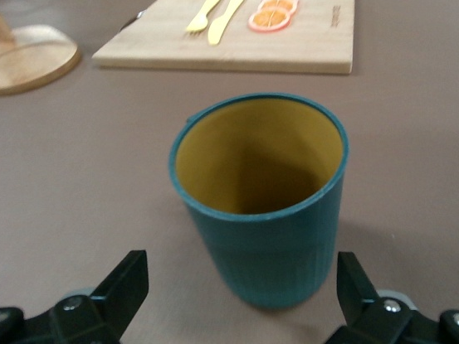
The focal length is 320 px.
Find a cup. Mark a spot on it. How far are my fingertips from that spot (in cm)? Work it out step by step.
Where the fingertips would meet: at (242, 270), depth ≈ 16.4 cm
Cup: at (264, 220), depth ≈ 11.9 cm
Forward = object depth - fingertip depth = 11.9 - 16.4 = -4.5 cm
Right of the fingertips ≈ 1.1 cm
Down from the fingertips ≈ -3.6 cm
Distance = √(forward² + right² + down²) = √((-4.5)² + 1.1² + (-3.6)²) = 5.9 cm
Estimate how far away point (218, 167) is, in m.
0.18
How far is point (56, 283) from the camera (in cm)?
21.0
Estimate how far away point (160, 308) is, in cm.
19.2
